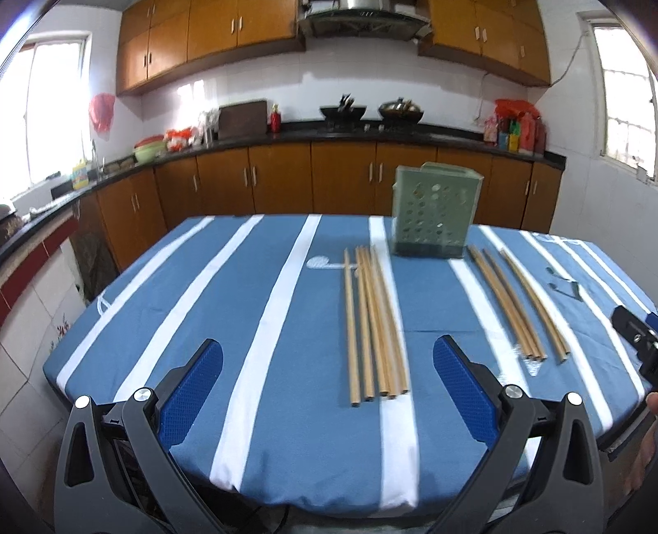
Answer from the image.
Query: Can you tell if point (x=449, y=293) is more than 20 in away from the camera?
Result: no
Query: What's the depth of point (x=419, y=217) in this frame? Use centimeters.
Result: 36.4
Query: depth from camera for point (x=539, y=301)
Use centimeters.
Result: 27.8
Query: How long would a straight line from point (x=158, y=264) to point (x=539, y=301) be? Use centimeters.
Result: 63.8
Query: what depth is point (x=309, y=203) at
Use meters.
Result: 1.542
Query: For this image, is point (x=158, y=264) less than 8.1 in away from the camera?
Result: no
